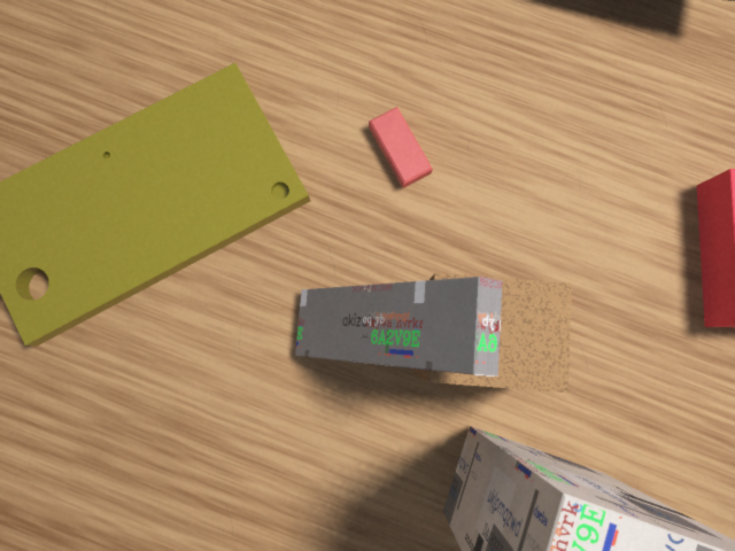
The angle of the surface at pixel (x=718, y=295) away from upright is 0°.
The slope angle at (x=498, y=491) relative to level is 90°.
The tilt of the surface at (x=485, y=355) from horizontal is 37°.
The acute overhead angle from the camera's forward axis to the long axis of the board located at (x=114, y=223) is 59°.
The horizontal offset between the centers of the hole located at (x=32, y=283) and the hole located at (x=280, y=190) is 17 centimeters.
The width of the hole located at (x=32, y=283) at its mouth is 2 centimeters.
